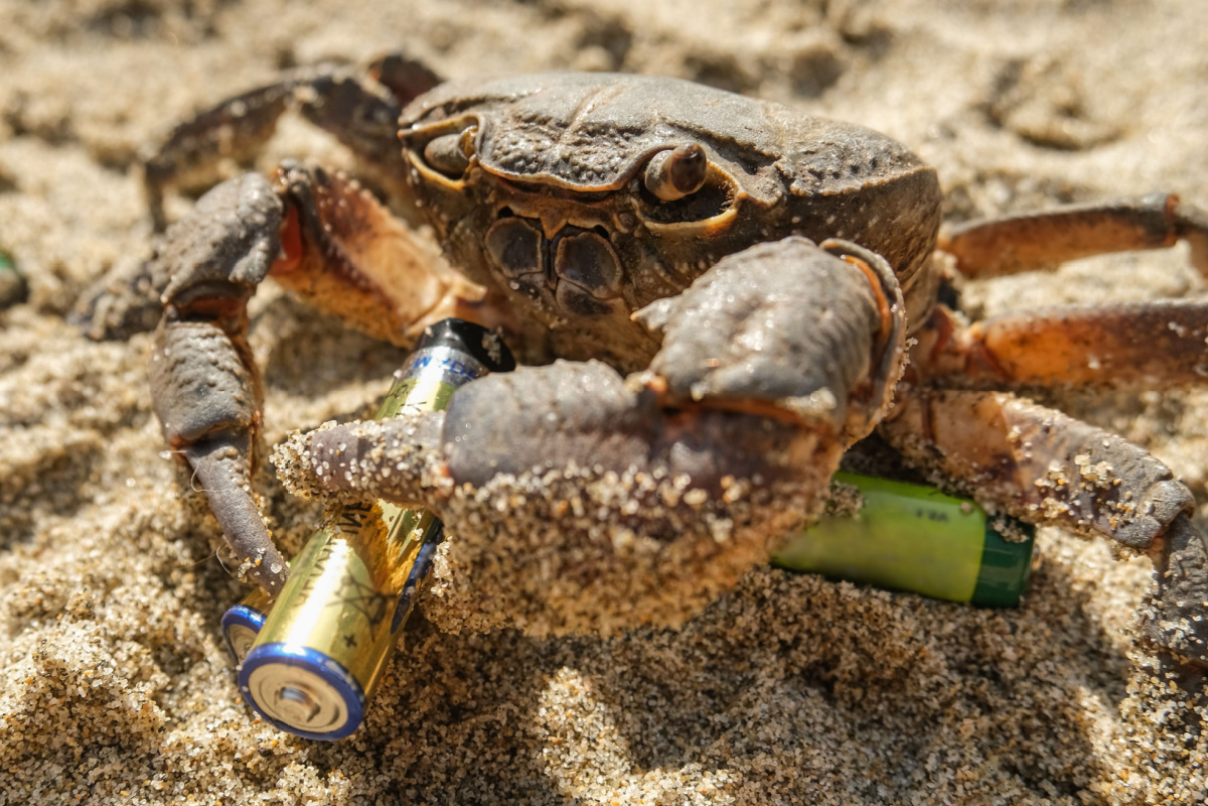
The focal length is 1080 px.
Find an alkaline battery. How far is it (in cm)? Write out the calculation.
Pixel: (358, 569)
Edge pixels: (286, 728), (471, 326)
Size in the image = sqrt((471 - 286)**2 + (728 - 326)**2) = 443 px
Actual size ~ 3.7 cm
Depth = focal length * actual size / size in the image = 1080 * 3.7 / 443 = 9.0 cm
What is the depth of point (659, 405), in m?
0.081
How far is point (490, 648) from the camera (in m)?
0.107
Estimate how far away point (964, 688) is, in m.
0.105
